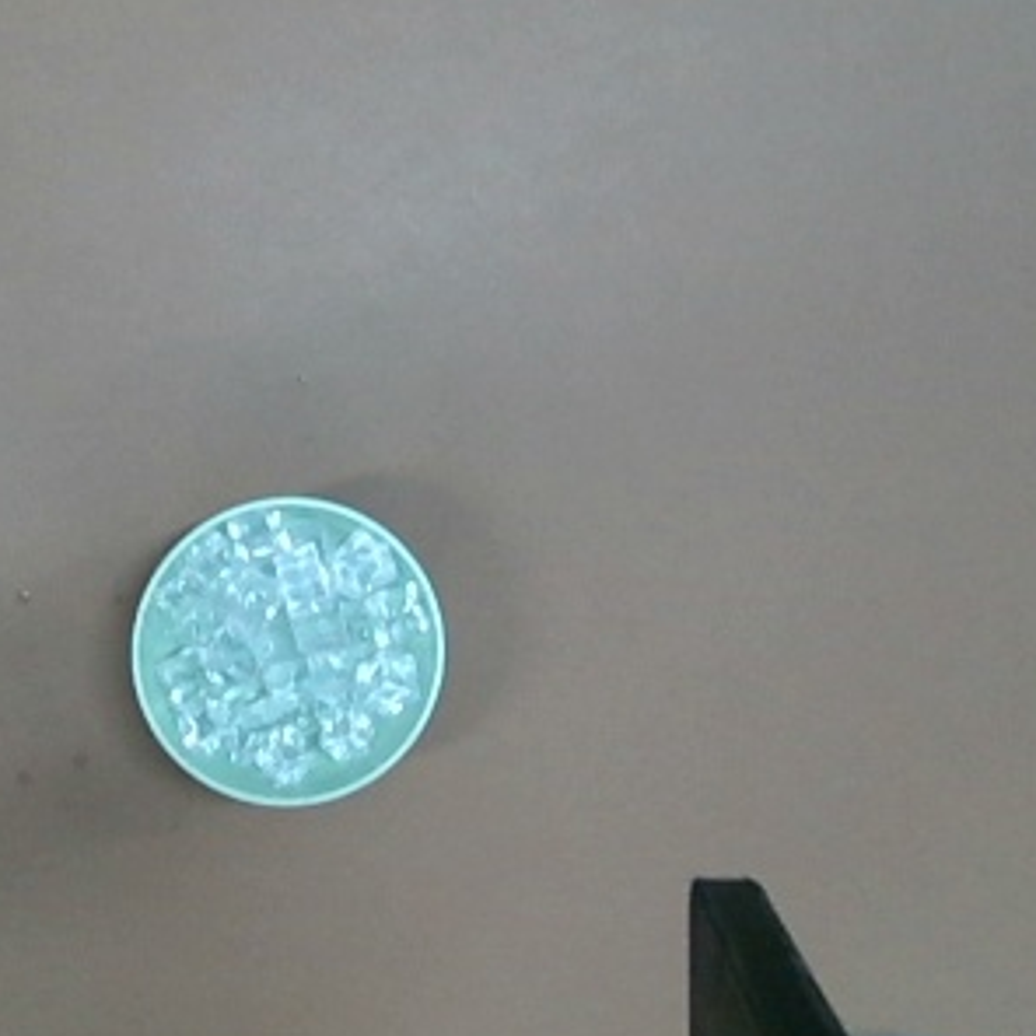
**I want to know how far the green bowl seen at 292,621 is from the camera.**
59.8 centimeters

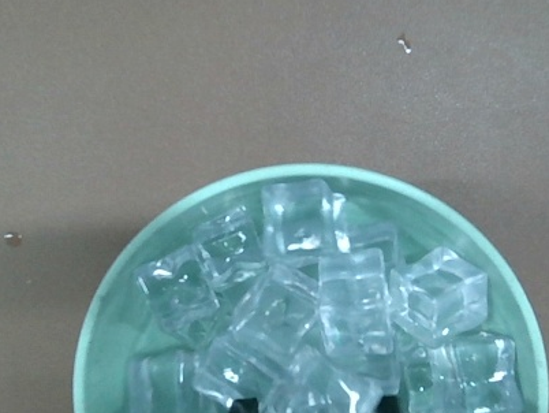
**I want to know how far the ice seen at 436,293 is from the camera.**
16.1 centimeters

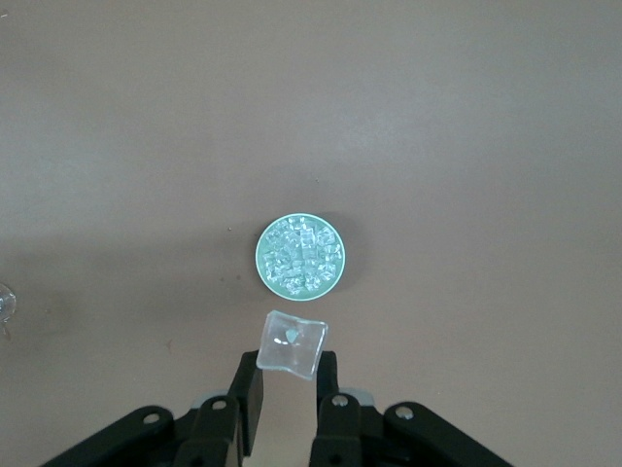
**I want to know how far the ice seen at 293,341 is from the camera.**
16.6 centimeters

